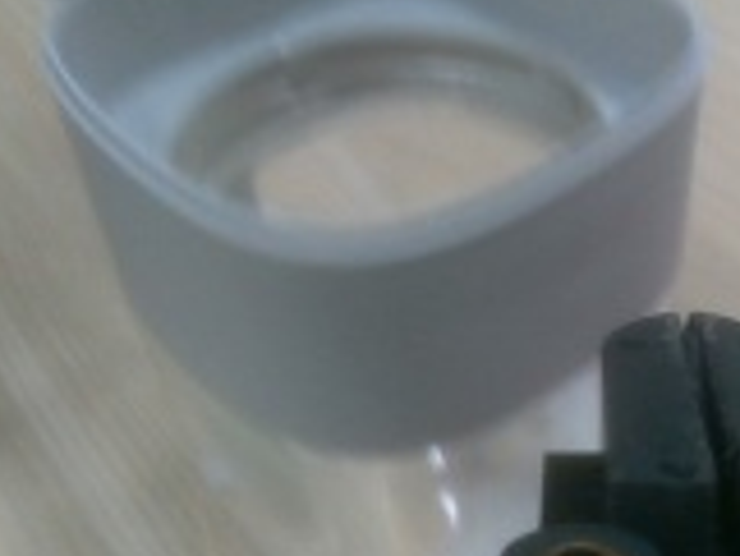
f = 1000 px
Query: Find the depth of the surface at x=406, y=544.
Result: Looks like 194 millimetres.
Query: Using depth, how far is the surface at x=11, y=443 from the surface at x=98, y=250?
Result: My estimate is 58 millimetres.
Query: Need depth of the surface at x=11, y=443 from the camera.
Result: Approximately 224 millimetres.
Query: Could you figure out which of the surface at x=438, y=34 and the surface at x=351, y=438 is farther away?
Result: Looks like the surface at x=438, y=34.
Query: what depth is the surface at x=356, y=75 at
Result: Around 169 millimetres.
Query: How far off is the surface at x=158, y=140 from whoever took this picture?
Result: The camera is 151 millimetres from the surface at x=158, y=140.
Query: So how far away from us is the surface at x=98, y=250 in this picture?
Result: Roughly 264 millimetres from the viewpoint.
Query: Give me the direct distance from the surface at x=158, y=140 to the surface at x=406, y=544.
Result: Roughly 91 millimetres in a straight line.
